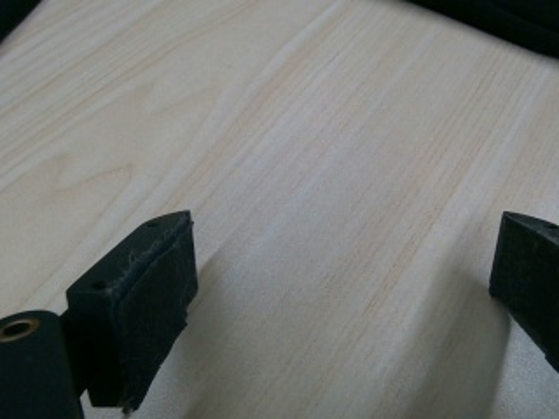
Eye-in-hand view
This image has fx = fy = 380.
greater camera distance (point (107, 30), point (264, 192)):
point (107, 30)
greater camera distance (point (200, 388), the desk near (317, 157)):
the desk near (317, 157)
greater camera distance (point (444, 322), point (247, 56)):
point (247, 56)
depth at point (9, 271):
11.3 cm
3D dist point (444, 322) to the desk near (317, 157):
6.2 cm
estimated depth of point (273, 119):
13.2 cm
point (247, 56)–point (200, 388) distance:
11.6 cm
